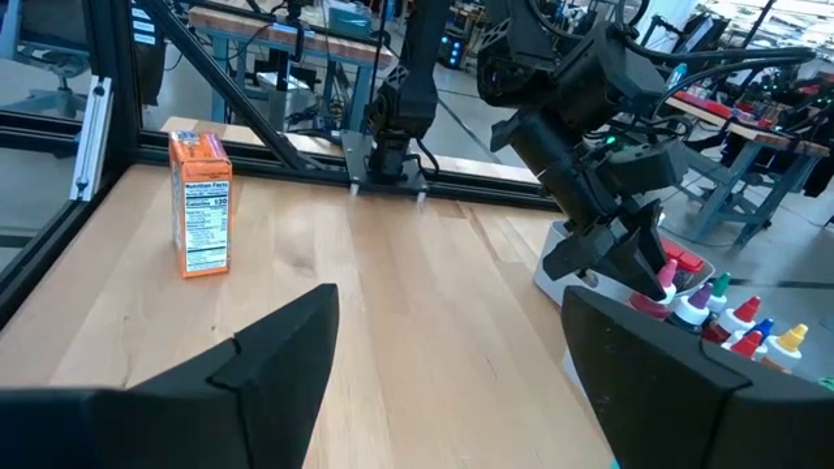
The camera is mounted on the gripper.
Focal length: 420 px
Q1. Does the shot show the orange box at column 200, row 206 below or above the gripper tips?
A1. above

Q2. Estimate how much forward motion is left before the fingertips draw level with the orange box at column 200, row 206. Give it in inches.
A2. approx. 10.2 in

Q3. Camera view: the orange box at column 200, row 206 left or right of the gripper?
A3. left

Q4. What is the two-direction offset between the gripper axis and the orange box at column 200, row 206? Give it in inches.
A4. left 7.9 in, down 2.1 in

